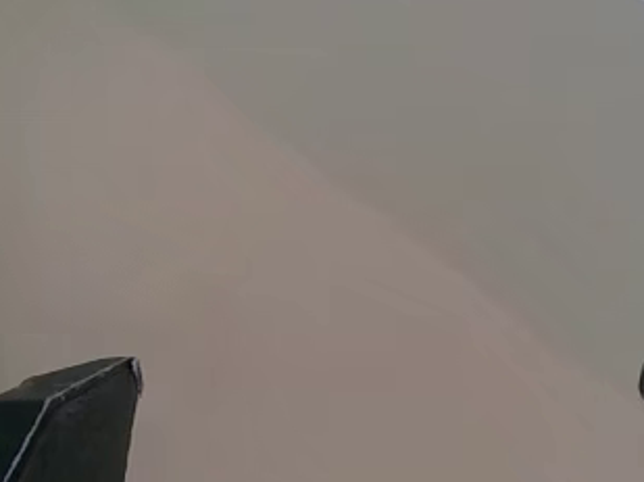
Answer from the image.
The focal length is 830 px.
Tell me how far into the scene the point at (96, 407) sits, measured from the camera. 8.7 centimeters, roughly.
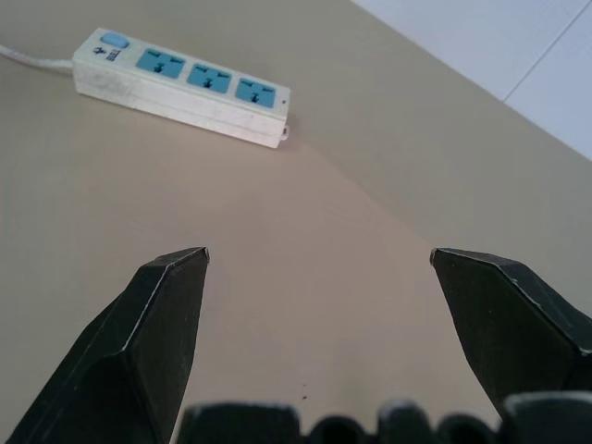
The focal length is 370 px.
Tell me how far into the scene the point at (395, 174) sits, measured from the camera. 38.3 centimeters, roughly.
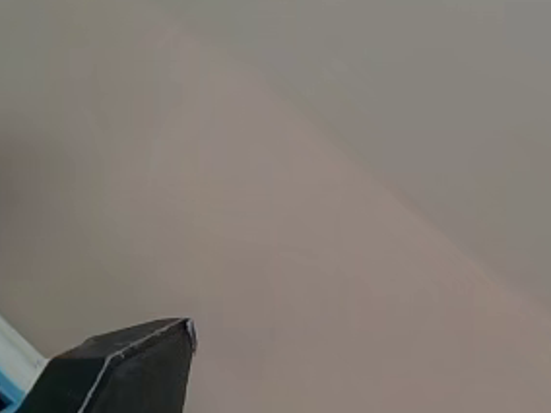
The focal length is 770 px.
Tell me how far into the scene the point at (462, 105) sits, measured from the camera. 44.0 centimeters, roughly.
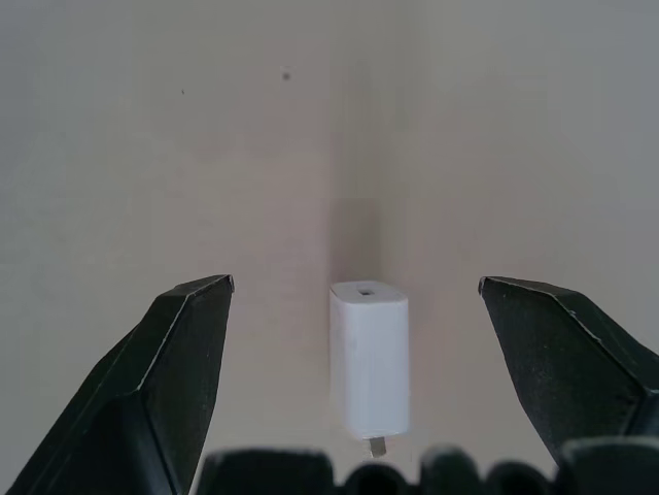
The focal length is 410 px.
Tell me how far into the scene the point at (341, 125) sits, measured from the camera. 15.5 centimeters, roughly.
